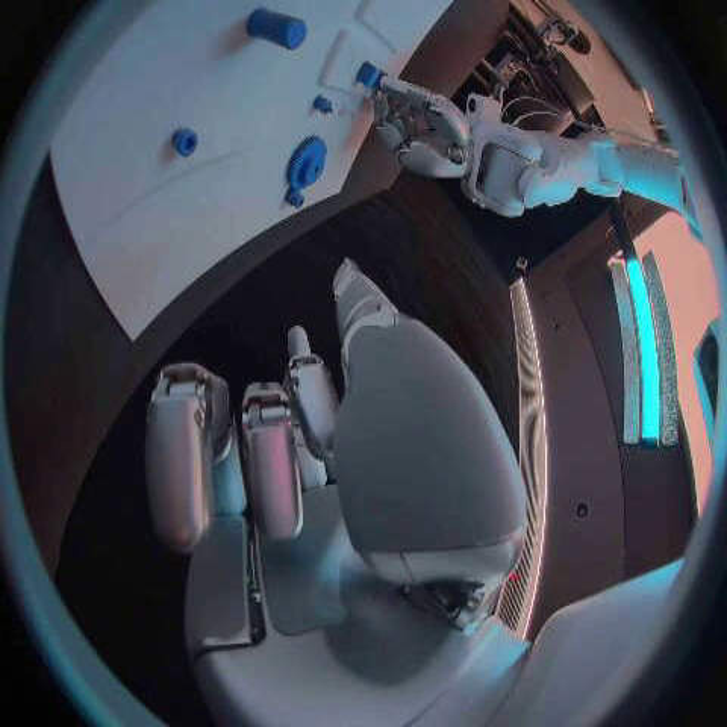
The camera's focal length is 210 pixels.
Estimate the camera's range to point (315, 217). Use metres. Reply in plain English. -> The camera sees point (315, 217) at a depth of 0.38 meters.
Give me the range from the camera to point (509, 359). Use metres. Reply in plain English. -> The estimated depth of point (509, 359) from the camera is 1.53 meters.
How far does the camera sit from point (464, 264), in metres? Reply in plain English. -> In camera coordinates, point (464, 264) has a depth of 1.53 meters.
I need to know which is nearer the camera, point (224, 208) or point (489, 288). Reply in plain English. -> Between point (224, 208) and point (489, 288), the lens is nearest to point (224, 208).
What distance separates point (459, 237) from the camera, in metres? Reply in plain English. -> The distance from the camera to point (459, 237) is 1.70 meters.
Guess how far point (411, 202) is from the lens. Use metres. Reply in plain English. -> Along the camera's viewing axis, point (411, 202) is 1.37 meters out.
